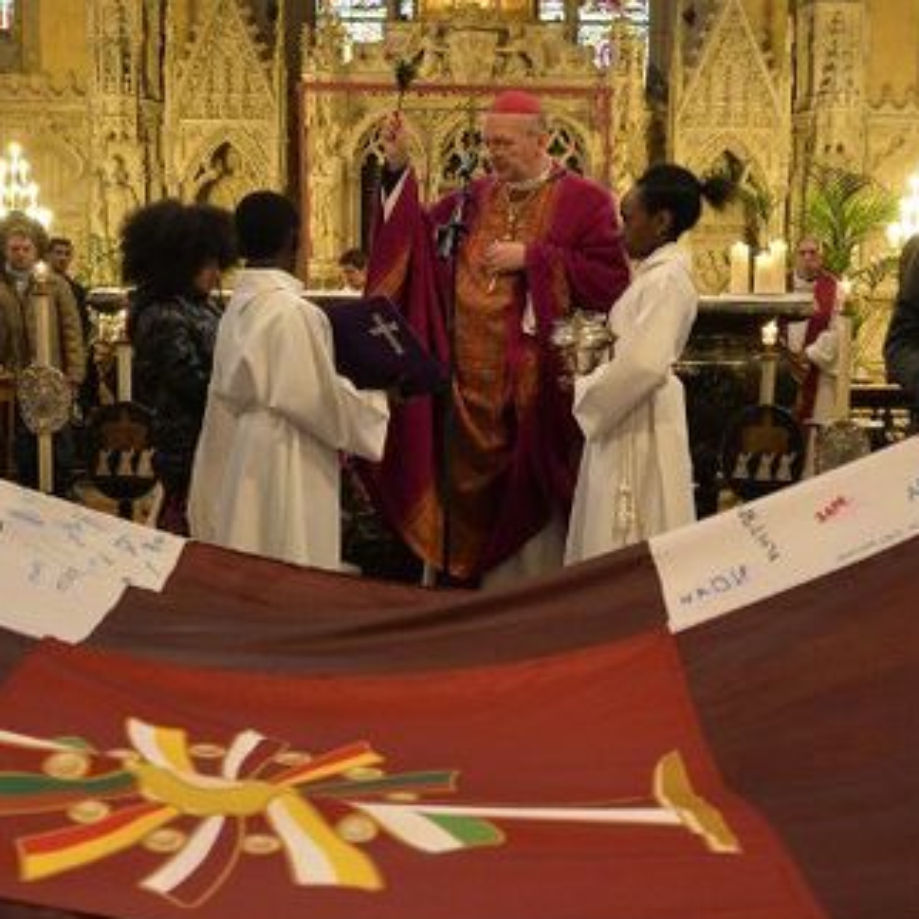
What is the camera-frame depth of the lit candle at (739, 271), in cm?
1032.4
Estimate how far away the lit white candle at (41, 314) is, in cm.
549.6
